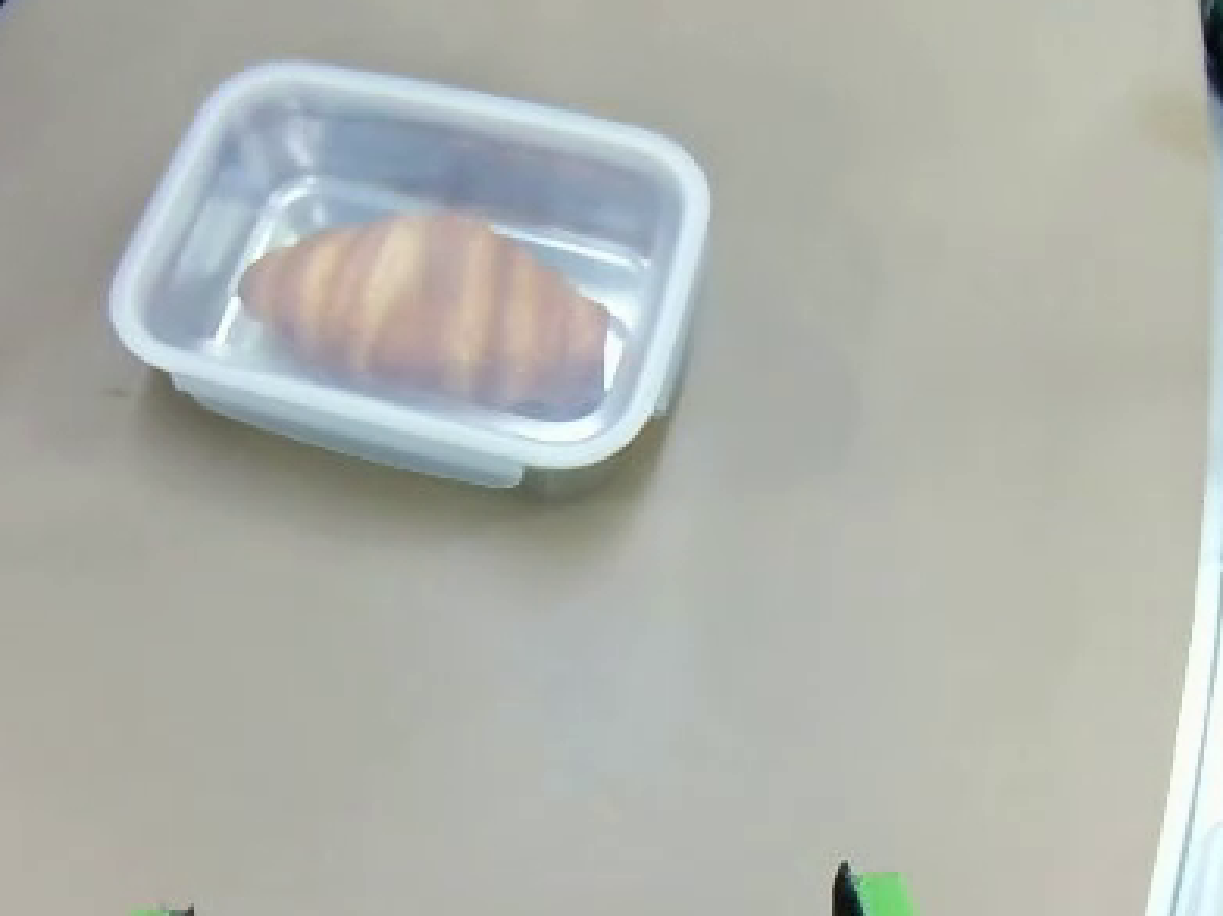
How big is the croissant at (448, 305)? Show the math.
Actual span: about 13.5 cm
Edges: (252, 268), (605, 336)
Span in pixels = sqrt((605 - 252)^2 + (336 - 268)^2) = 359 px
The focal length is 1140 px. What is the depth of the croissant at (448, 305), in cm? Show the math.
Distance = focal length * actual span / span in pixels = 1140 * 13.5 / 359 = 42.9 cm
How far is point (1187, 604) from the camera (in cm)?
38.9
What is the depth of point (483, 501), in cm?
40.9
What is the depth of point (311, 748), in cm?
38.8
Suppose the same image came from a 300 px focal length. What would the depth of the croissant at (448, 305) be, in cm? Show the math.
Distance = focal length * actual span / span in pixels = 300 * 13.5 / 359 = 11.3 cm
